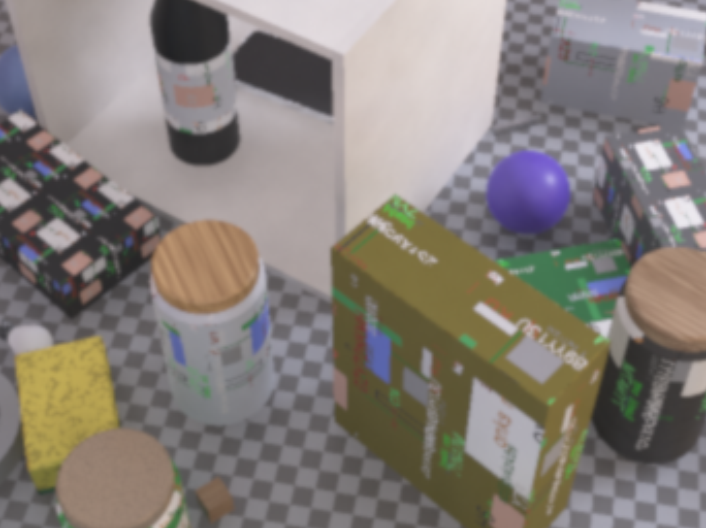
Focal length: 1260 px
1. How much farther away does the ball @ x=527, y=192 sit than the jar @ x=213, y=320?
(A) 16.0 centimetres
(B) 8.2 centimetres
(A)
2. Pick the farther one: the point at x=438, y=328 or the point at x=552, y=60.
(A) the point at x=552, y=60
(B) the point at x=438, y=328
(A)
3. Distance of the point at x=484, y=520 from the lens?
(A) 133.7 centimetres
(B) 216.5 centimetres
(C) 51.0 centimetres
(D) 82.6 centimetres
(D)
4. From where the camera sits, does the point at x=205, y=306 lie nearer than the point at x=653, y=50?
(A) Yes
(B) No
(A)
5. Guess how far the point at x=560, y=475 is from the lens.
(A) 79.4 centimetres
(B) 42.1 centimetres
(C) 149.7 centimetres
(A)
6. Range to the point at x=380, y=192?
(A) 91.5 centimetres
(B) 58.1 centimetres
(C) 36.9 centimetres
(A)
